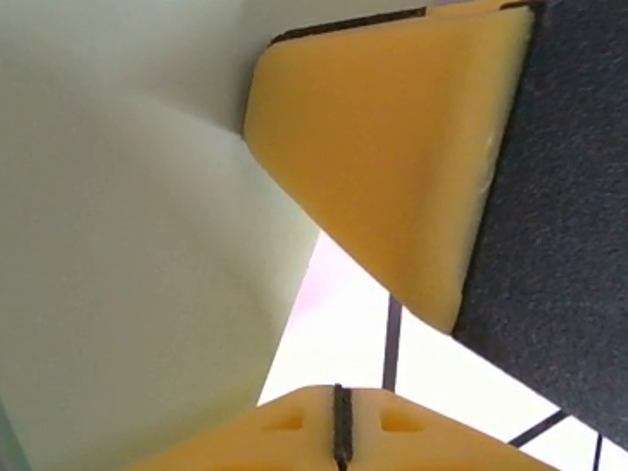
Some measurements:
How far is pixel (116, 416) from pixel (57, 43)? In inches, please. No need to be exact. Answer in a sentence.
Answer: Taking depth into account, pixel (116, 416) and pixel (57, 43) are 2 inches apart.
depth check: pixel (57, 43) beyond pixel (502, 395)? (yes/no)
Answer: No.
Work out how far the paper @ (95, 187) is from the camera's viewpoint. In inches, please. No need to be exact. Answer in a sentence.
Answer: The paper @ (95, 187) appears at a camera distance of 3 inches.
What's the camera depth reading for pixel (445, 194)? In inches, please. No need to be exact. Answer in a sentence.
Answer: The photo places pixel (445, 194) at a depth of 3 inches.
What's the spatial distance between pixel (554, 401) and the paper @ (95, 187)? In inches, please. No need to be exact. Answer in a sentence.
Answer: The actual distance between pixel (554, 401) and the paper @ (95, 187) is close to 2 inches.
Seen from the camera, which is farther off, pixel (554, 401) or pixel (116, 416)? Answer in a sentence.
Answer: From the camera's viewpoint, the farther of pixel (554, 401) and pixel (116, 416) is pixel (116, 416).
What's the range from the camera to pixel (404, 433)? In inches, please. No need to be exact. Answer in a sentence.
Answer: Seen from the camera, pixel (404, 433) lies at a depth of 3 inches.
